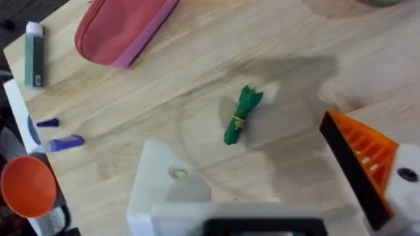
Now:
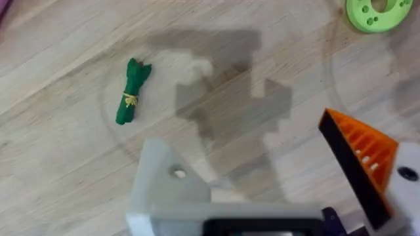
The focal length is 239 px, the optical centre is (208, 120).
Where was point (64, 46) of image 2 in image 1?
[189, 69]
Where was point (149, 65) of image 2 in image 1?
[261, 93]
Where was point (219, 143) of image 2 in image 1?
[320, 179]
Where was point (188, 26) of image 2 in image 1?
[304, 59]
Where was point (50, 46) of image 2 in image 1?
[177, 68]
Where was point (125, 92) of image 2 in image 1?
[235, 115]
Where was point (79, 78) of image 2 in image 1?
[195, 97]
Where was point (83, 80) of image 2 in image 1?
[198, 100]
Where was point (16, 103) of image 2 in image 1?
[143, 111]
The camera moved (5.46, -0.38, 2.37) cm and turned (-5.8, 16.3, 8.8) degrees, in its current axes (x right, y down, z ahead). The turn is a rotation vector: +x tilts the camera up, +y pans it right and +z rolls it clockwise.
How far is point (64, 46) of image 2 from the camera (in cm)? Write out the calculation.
Same point in image 1: (189, 69)
Lens distortion: small
Corrected for the turn = (189, 69) rotated by (5.8, -16.3, -8.8) degrees = (105, 48)
Shift in x = 105 - 64 = 41 px
Pixels from centre = 105 - 208 = -103 px
Depth = (focal length · move right - pixels from centre · move ahead) / shift = (239 · 5.46 - (-103) · 2.37) / 41 = (1304.94 - (-244.11)) / 41 = 1549.05 / 41 = 37.8 cm
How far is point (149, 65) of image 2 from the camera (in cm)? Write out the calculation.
Same point in image 1: (261, 93)
Lens distortion: small
Corrected for the turn = (261, 93) rotated by (5.8, -16.3, -8.8) degrees = (186, 66)
Shift in x = 186 - 149 = 37 px
Pixels from centre = 186 - 208 = -22 px
Depth = (focal length · move right - pixels from centre · move ahead) / shift = (239 · 5.46 - (-22) · 2.37) / 37 = (1304.94 - (-52.14)) / 37 = 1357.08 / 37 = 36.7 cm
